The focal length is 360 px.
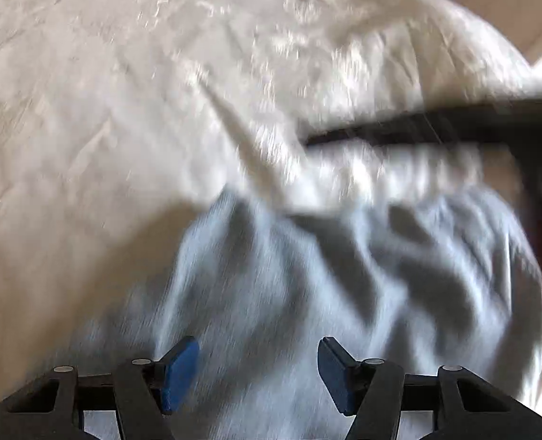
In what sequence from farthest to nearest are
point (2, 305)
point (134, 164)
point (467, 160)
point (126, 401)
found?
point (467, 160) → point (134, 164) → point (2, 305) → point (126, 401)

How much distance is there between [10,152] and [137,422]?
0.192 m

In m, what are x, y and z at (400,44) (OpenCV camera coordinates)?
(0.148, -0.208, 0.361)

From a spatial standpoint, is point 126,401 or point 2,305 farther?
point 2,305

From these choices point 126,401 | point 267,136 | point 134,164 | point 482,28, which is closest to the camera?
point 126,401

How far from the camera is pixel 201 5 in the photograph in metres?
0.319

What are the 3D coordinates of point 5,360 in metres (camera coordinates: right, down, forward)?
(-0.126, 0.061, 0.124)

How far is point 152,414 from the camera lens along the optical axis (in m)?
0.068

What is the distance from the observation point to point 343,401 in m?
0.097

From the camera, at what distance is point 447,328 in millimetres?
211

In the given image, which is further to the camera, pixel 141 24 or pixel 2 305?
pixel 141 24

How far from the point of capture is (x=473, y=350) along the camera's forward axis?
0.209 meters

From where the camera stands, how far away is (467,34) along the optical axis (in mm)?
384

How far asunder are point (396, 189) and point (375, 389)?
0.219 m

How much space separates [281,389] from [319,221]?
0.101m

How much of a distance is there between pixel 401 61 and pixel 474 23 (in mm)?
212

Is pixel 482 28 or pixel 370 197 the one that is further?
pixel 482 28

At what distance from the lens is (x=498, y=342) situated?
0.223 m

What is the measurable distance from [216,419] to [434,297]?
0.529 ft

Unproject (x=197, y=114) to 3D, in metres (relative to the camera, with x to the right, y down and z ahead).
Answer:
(-0.051, -0.075, 0.239)

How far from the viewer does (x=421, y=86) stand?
345 millimetres

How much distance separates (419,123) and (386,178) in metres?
0.181

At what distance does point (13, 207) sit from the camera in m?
0.161
